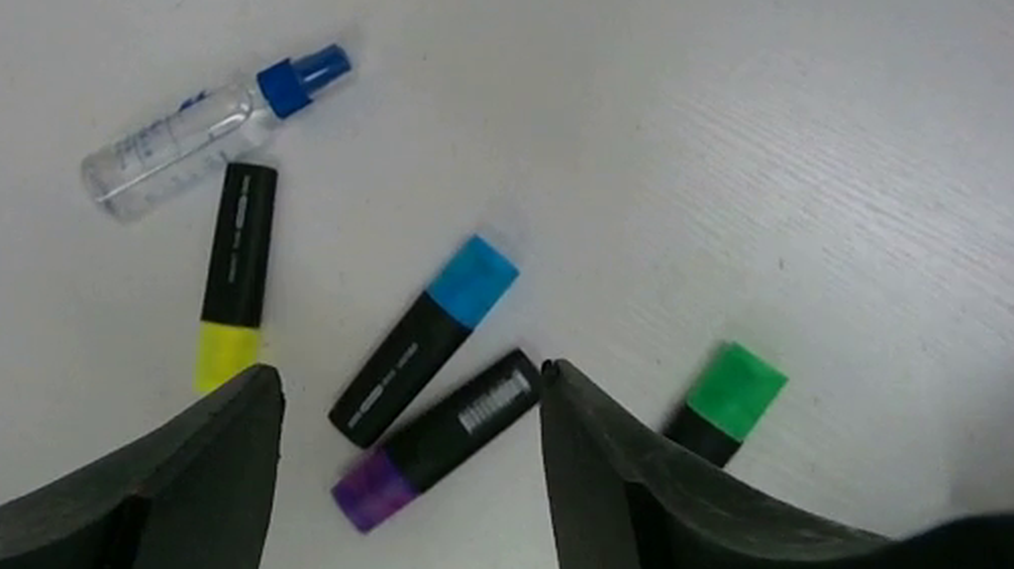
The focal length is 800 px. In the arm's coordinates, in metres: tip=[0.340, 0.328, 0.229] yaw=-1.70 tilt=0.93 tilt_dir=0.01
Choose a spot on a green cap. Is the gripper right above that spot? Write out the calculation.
Green cap: pixel (738, 386)
Spot straight below the gripper: (513, 341)
Error right in the picture ≈ 0.089 m
Error up in the picture ≈ -0.018 m
Picture right, in the arm's axes = (cos(yaw), sin(yaw)) = (cos(-1.70), sin(-1.70)) = (-0.129, -0.992)
Picture up, in the arm's axes = (-sin(yaw), cos(yaw)) = (0.992, -0.129)
Move = error right · picture right + error up · picture up = 0.089 · (-0.129, -0.992) + (-0.018) · (0.992, -0.129) = (-0.029, -0.086) m
New position = tip + move = (0.340, 0.328) + (-0.029, -0.086) = (0.311, 0.242) m
Distance to move = √((-0.029)² + (-0.086)²) = 0.091 m
Lined up (within 0.02 m)? 0.091 ≥ 0.02, so no
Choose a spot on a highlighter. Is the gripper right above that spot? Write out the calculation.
Highlighter: pixel (243, 231)
Spot straight below the gripper: (513, 341)
Error right in the picture ≈ -0.116 m
Error up in the picture ≈ 0.048 m
Picture right, in the arm's axes = (cos(yaw), sin(yaw)) = (cos(-1.70), sin(-1.70)) = (-0.129, -0.992)
Picture up, in the arm's axes = (-sin(yaw), cos(yaw)) = (0.992, -0.129)
Move = error right · picture right + error up · picture up = -0.116 · (-0.129, -0.992) + 0.048 · (0.992, -0.129) = (0.063, 0.109) m
New position = tip + move = (0.340, 0.328) + (0.063, 0.109) = (0.403, 0.437) m
Distance to move = √(0.063² + 0.109²) = 0.126 m
Lined up (within 0.02 m)? 0.126 ≥ 0.02, so no
